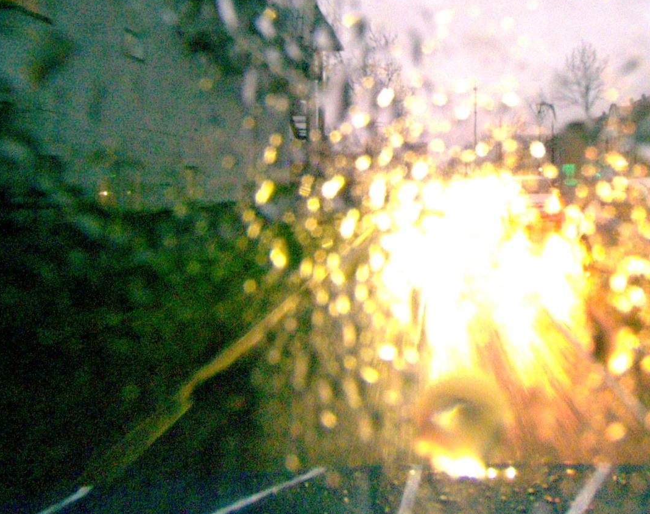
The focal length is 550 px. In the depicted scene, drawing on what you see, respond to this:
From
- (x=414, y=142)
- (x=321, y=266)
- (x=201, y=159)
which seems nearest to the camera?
(x=321, y=266)

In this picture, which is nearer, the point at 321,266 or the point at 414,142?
the point at 321,266

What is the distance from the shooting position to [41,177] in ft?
60.6

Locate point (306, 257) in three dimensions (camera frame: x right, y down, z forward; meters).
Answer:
(-0.26, -0.02, 10.52)

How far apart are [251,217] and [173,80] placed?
8540 mm

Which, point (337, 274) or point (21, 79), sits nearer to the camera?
point (337, 274)

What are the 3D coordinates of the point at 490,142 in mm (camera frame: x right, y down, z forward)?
(20610, -13964, 64952)

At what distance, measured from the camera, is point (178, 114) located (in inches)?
1071

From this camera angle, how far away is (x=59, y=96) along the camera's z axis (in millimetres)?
18966

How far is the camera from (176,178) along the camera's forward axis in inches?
1072

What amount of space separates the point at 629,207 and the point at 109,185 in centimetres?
1911

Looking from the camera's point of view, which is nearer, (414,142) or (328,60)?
(328,60)

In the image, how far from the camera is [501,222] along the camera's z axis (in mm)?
19070

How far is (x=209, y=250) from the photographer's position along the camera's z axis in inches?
460

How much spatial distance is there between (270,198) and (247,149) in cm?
357

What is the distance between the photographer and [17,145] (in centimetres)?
1745

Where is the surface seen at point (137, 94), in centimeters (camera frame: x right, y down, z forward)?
(-735, -664, 2348)

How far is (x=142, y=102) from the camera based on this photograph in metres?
23.9

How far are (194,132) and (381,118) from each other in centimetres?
947

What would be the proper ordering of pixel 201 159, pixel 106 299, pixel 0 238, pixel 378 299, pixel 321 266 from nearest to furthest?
pixel 106 299 → pixel 378 299 → pixel 321 266 → pixel 0 238 → pixel 201 159

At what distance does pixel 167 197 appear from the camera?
26.4 metres

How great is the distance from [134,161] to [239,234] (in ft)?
30.3

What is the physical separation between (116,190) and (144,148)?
109 inches
